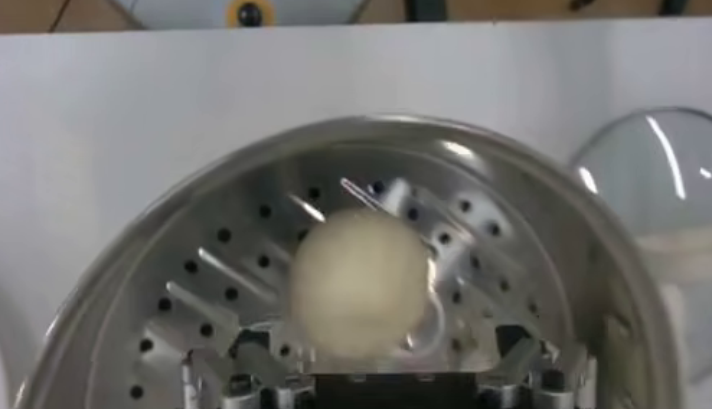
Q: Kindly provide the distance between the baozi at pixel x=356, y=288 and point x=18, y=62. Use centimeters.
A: ~31.3cm
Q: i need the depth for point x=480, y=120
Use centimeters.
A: ~43.9cm
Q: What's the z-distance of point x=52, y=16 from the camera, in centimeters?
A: ~102.3cm
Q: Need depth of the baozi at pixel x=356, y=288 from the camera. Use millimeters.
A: ~235mm
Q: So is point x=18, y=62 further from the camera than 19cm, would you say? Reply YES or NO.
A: YES
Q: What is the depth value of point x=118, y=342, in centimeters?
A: ~23.3cm
